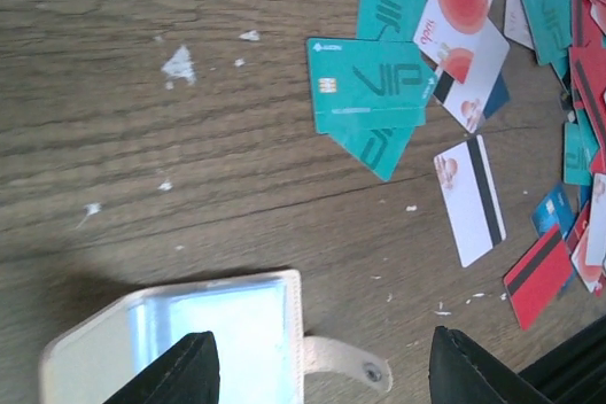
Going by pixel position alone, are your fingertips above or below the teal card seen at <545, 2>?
In the image, the fingertips are below the teal card seen at <545, 2>.

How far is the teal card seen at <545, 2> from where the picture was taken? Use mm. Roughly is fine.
Maybe 376 mm.

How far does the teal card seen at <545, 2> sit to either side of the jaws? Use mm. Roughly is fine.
Something like 187 mm to the right.

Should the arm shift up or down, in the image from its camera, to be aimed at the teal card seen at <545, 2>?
Move the hand up.

